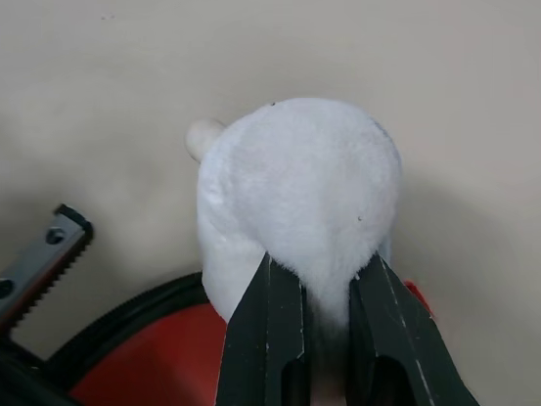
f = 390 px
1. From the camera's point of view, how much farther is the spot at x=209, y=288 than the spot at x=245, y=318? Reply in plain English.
Roughly 3.9 centimetres farther from the camera.
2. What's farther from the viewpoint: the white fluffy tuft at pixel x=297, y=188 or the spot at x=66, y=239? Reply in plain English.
the spot at x=66, y=239
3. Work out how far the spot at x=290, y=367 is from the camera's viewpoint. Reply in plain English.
5.9 centimetres from the camera.
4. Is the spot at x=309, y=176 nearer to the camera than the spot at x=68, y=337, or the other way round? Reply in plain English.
It's the spot at x=309, y=176.
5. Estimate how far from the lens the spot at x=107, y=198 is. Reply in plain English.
It's 19.7 centimetres away.
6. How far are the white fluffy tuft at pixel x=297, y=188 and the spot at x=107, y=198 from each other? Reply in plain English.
That's roughly 15.1 centimetres.
